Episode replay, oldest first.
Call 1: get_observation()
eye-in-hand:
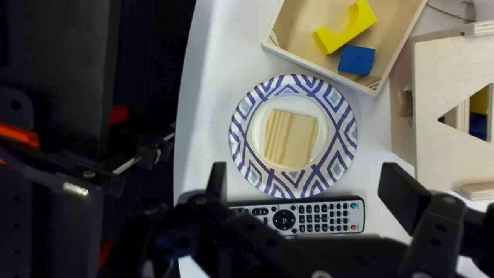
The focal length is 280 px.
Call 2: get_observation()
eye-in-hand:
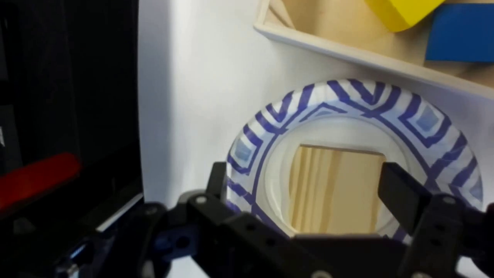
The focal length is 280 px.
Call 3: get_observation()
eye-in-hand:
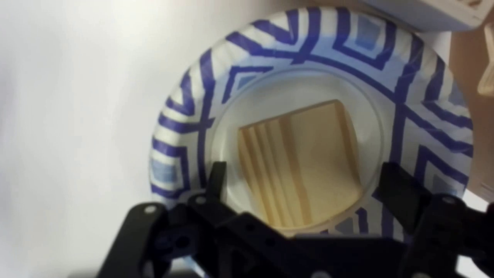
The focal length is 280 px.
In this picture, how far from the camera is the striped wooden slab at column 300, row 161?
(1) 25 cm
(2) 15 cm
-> (2) 15 cm
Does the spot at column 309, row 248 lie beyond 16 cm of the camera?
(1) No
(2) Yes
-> (1) No
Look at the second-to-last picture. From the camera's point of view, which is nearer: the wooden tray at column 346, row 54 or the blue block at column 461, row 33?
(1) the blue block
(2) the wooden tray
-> (2) the wooden tray
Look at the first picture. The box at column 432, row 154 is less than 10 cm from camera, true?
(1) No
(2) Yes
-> (1) No
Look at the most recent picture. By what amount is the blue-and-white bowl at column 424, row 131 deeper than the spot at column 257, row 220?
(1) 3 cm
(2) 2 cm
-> (1) 3 cm
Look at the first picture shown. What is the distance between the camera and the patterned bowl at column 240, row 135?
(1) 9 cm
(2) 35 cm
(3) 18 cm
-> (2) 35 cm
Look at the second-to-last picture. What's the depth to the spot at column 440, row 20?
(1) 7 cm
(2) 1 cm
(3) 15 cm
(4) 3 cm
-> (3) 15 cm
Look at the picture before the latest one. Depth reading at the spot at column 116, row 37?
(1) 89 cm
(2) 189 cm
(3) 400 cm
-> (1) 89 cm
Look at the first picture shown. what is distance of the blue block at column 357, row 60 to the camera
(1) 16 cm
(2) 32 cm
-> (2) 32 cm
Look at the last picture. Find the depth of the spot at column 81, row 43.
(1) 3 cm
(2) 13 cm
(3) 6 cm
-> (2) 13 cm
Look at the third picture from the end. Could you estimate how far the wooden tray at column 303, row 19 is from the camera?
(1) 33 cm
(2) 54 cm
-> (1) 33 cm
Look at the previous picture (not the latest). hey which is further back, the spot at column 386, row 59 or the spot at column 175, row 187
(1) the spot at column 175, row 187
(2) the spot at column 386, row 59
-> (1) the spot at column 175, row 187
